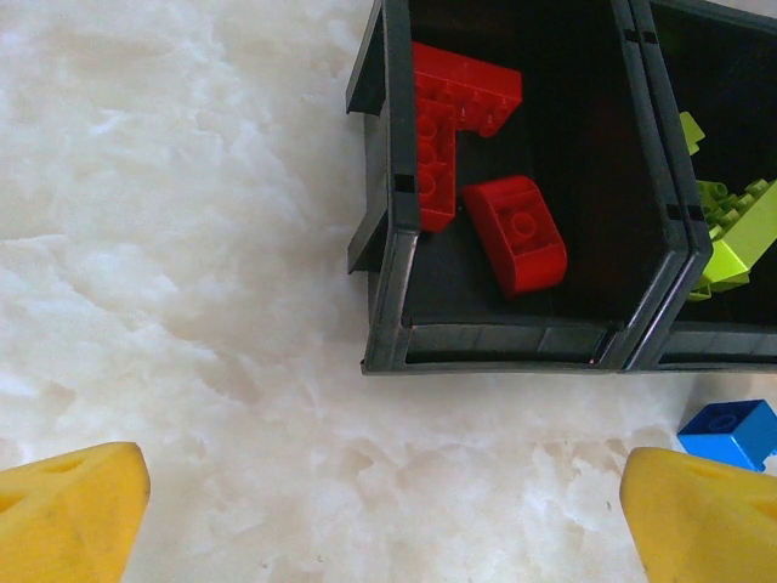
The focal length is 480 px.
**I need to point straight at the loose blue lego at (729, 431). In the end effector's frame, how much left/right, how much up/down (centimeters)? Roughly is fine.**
Right by 16 cm; down by 8 cm.

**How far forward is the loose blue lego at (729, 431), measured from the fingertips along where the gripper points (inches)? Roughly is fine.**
4 in.

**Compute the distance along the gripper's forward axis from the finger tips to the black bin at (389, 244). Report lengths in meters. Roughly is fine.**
0.08 m.

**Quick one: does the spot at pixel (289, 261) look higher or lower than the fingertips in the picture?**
Higher.

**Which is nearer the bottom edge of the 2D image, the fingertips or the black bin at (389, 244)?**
The fingertips.

